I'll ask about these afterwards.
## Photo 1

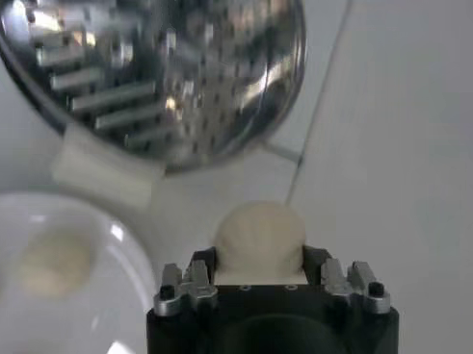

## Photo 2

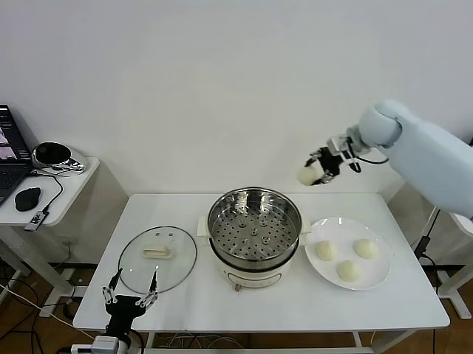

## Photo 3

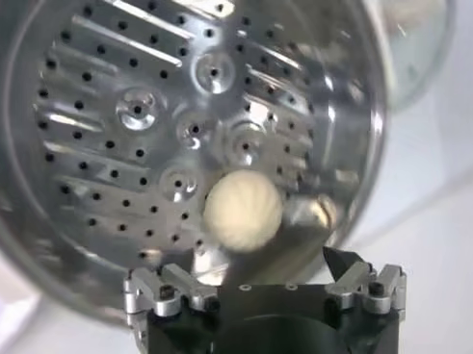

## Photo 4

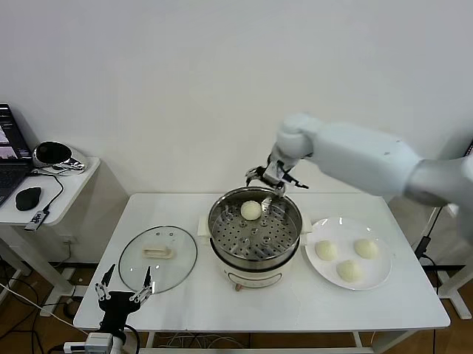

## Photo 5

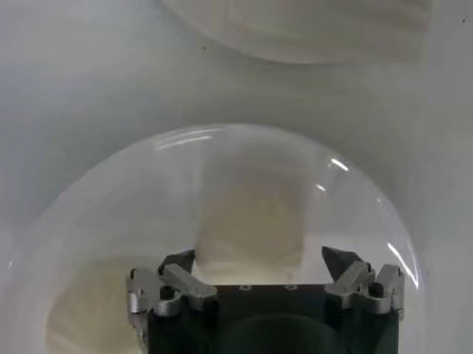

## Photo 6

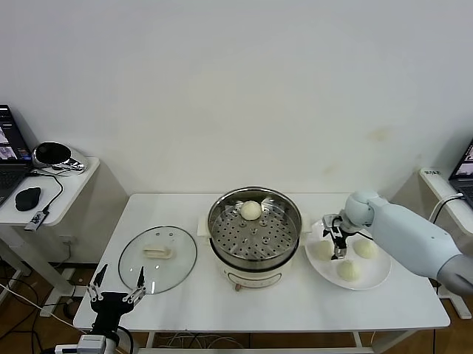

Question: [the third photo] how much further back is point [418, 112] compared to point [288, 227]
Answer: 21.6 centimetres.

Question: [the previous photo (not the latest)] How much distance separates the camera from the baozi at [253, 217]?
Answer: 23.5 centimetres from the camera.

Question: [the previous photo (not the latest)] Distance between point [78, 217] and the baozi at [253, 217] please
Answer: Approximately 11.8 centimetres.

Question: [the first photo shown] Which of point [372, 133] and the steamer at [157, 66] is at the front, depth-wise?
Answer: The steamer at [157, 66] is closer to the camera.

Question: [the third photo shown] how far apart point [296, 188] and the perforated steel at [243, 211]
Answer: Close to 7.7 centimetres.

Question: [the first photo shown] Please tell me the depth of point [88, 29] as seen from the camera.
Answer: 31.5 centimetres or so.

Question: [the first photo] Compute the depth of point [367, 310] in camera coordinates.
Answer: Close to 14.5 centimetres.

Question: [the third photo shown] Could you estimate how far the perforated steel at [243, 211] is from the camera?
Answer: I'd say 26.8 centimetres.

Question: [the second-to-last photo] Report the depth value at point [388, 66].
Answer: It's roughly 25.5 centimetres from the lens.

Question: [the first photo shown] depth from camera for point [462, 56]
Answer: About 82.6 centimetres.

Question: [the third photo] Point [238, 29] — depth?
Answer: Maybe 27.3 centimetres.

